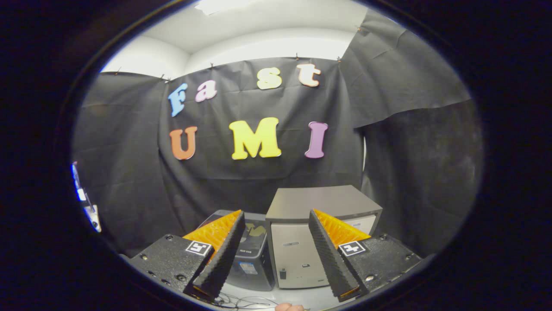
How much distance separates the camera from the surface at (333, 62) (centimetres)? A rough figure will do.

Roughly 93 centimetres.

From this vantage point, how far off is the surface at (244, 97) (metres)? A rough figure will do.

Roughly 0.98 metres.

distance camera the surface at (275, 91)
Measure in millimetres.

Roughly 959 millimetres.

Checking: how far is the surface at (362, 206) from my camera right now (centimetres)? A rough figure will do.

Roughly 37 centimetres.

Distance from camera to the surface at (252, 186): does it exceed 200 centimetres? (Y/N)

N.

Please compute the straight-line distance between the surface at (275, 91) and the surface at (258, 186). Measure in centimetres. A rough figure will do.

Roughly 84 centimetres.

